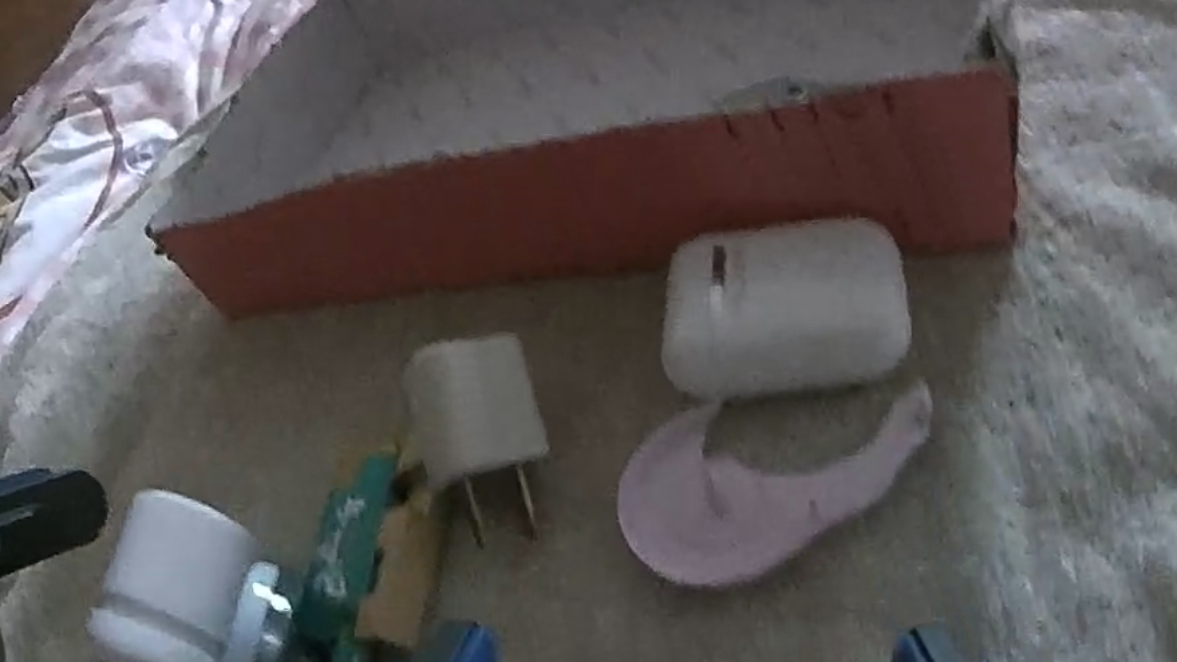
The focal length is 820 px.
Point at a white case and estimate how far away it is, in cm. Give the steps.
Pixel: (778, 307)
Endpoints: (665, 323), (906, 295)
Span in pixels = sqrt((906 - 665)^2 + (323 - 295)^2) = 243 px
Physical span ≈ 5.3 cm
Depth = focal length * physical span / span in pixels = 820 * 5.3 / 243 = 17.9 cm
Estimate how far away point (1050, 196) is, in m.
0.194
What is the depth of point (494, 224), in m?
0.209
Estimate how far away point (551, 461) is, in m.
0.193
